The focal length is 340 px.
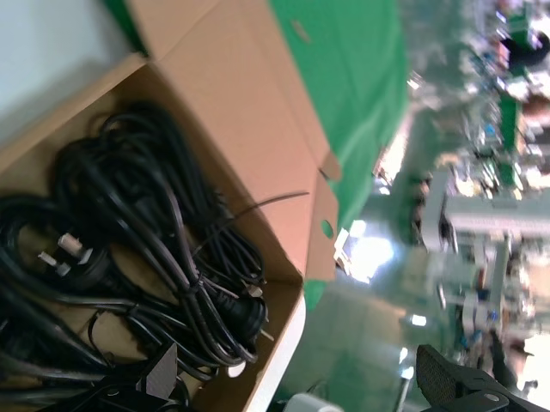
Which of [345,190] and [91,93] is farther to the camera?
[345,190]

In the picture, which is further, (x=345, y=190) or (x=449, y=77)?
(x=449, y=77)

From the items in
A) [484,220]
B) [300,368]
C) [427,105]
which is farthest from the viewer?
[427,105]

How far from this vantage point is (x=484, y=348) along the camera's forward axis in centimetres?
461.6

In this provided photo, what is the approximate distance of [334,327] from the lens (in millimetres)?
2257

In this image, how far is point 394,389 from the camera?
3.22 m

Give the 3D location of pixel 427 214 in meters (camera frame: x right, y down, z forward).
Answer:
(1.443, 0.057, 3.216)

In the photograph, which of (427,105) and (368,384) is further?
(427,105)

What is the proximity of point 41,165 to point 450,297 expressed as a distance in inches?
211.94

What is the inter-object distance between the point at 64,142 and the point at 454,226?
357.3 centimetres

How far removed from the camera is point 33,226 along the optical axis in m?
0.20

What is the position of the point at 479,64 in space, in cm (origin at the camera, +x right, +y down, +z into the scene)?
(365.2, -258.4, 599.0)

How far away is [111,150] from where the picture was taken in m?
0.22

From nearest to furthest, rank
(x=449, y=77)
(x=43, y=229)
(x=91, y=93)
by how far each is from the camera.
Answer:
(x=91, y=93) < (x=43, y=229) < (x=449, y=77)

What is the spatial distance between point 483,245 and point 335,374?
11.358 feet

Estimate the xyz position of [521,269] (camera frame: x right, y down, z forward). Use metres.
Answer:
(3.201, 0.811, 4.363)

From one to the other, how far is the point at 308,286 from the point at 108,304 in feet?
0.90

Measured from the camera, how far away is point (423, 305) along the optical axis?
3.84 metres

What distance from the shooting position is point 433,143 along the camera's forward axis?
157.39 inches

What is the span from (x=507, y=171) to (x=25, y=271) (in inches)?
186.47

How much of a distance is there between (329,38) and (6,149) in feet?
1.44

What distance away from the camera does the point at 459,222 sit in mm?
3169

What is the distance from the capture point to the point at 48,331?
170 mm
